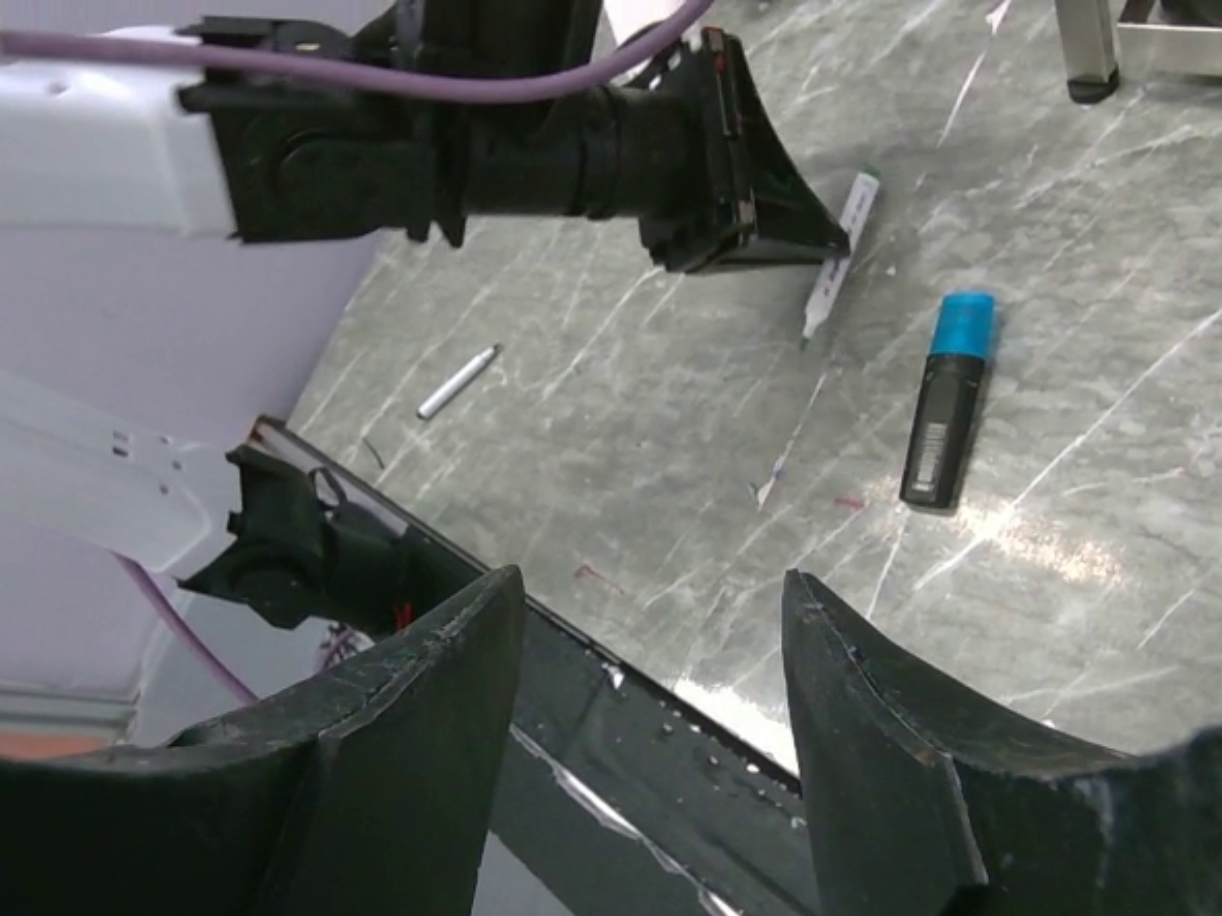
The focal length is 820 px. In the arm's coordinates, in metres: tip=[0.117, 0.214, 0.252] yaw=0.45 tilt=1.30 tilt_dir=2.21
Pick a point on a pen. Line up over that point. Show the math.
Pen: at (826, 294)
Going straight down, the gripper lands at: (996, 712)
Gap right in the image: about -0.060 m
Gap up in the image: about 0.223 m
Image right, in the arm's axes = (cos(yaw), sin(yaw)) = (cos(0.45), sin(0.45)) = (0.900, 0.435)
Image up, in the arm's axes = (-sin(yaw), cos(yaw)) = (-0.435, 0.900)
Move = gap right * image right + gap up * image up = -0.060 * (0.900, 0.435) + 0.223 * (-0.435, 0.900) = (-0.151, 0.175) m
Target = tip + move = (0.117, 0.214) + (-0.151, 0.175) = (-0.034, 0.389) m
Length of the move = sqrt((-0.151)^2 + 0.175^2) = 0.231 m
Lined up already (within 0.02 m)? 0.231 >= 0.02, so no
